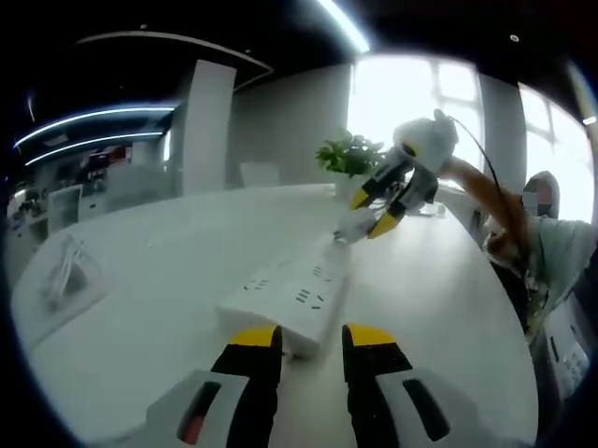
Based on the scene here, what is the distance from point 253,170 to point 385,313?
1.37 metres

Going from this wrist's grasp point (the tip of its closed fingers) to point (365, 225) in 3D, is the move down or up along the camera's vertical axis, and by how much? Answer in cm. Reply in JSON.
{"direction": "up", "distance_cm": 6.4}

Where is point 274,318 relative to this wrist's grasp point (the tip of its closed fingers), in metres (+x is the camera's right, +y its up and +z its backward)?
(-0.020, -0.008, -0.003)

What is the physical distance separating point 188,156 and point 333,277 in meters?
2.62

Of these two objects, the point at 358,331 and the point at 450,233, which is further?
the point at 450,233

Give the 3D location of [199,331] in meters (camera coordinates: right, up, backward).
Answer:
(-0.094, -0.085, -0.139)

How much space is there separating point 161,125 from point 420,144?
474.0cm

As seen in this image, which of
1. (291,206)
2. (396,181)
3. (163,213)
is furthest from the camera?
(291,206)

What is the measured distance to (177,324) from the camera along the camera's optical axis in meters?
0.14

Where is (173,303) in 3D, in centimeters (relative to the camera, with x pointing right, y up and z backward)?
(-14.0, -7.2, -16.3)

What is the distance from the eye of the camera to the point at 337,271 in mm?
220

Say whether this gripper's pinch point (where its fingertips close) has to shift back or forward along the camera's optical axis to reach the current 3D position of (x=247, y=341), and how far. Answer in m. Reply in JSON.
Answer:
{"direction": "back", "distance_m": 0.039}

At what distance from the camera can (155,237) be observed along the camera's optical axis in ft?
1.04

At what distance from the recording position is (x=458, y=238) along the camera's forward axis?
483mm

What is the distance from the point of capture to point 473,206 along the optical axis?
4.735 feet

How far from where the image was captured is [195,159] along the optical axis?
6.998ft

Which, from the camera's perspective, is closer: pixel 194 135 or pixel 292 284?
pixel 292 284

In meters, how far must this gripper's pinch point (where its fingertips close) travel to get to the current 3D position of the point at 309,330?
0.02

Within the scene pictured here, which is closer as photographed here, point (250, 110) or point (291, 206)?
point (291, 206)

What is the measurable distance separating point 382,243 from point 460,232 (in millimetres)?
422

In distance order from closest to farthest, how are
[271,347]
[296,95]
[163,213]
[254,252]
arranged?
[271,347], [254,252], [163,213], [296,95]

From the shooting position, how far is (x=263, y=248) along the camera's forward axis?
0.32 meters

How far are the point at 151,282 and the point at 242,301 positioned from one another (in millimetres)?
151

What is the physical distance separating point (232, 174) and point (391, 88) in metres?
2.76

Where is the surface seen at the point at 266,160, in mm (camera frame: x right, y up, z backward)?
(-620, 1164, -2858)

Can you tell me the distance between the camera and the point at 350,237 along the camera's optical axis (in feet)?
0.89

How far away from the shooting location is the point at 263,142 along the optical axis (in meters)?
2.81
